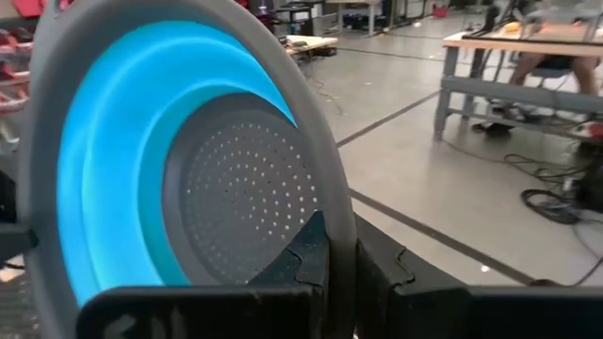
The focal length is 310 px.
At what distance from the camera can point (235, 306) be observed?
0.034 metres

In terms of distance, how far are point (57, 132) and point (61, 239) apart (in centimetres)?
6.0

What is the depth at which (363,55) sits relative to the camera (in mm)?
5061

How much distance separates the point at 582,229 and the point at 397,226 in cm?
100.5

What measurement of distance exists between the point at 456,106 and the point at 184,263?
116.73 inches

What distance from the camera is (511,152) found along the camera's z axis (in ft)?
7.842

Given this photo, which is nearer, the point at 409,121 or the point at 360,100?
the point at 409,121

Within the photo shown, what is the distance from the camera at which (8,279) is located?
15.45 inches

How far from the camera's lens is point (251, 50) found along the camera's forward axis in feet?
0.306

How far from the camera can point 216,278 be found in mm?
169

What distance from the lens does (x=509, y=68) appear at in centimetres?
282.4

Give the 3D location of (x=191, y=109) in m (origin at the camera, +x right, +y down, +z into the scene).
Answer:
(-0.063, -0.035, 0.172)

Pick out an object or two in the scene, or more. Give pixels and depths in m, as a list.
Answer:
- bowl [142, 160]: 0.182 m

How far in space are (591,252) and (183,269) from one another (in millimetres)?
2090

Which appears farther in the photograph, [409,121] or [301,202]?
[409,121]

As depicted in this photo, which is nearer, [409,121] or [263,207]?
[263,207]

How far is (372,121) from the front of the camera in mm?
3013

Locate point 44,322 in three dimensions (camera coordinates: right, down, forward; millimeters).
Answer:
(-134, 78, 156)
